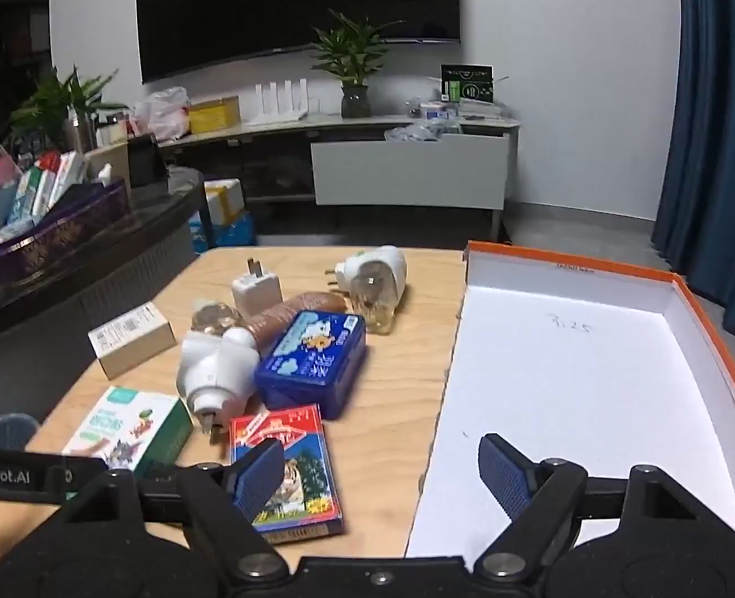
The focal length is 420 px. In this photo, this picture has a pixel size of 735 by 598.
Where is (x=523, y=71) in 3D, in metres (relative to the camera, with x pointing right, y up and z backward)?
(0.590, 0.908, -1.384)

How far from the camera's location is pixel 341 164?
125.1 centimetres

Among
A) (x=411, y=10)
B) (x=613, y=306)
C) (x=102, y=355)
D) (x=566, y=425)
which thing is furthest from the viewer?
(x=411, y=10)

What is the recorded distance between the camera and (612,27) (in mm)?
1181

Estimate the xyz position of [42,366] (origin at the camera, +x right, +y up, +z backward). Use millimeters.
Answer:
(-480, -83, -472)

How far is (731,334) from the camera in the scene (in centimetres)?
90.3

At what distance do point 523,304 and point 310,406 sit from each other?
253mm

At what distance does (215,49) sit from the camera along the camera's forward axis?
145.9 centimetres

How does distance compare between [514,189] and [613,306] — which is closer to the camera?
[613,306]

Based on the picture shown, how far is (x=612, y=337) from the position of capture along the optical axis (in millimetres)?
358

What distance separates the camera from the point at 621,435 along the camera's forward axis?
0.26 m

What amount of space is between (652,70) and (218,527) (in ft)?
6.29

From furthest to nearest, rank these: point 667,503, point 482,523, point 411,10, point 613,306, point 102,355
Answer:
point 411,10 → point 613,306 → point 102,355 → point 482,523 → point 667,503

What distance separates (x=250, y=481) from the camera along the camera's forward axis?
0.10m

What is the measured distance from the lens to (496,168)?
1.19 meters

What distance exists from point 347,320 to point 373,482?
0.439ft

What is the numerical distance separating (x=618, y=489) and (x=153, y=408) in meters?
0.27

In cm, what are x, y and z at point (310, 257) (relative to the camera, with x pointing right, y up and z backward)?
(-6.7, 4.9, -49.1)

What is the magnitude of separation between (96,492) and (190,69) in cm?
192.1

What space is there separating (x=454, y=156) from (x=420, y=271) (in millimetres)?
845

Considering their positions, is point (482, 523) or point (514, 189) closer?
point (482, 523)

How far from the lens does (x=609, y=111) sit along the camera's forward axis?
1368 mm

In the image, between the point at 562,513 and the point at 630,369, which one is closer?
the point at 562,513
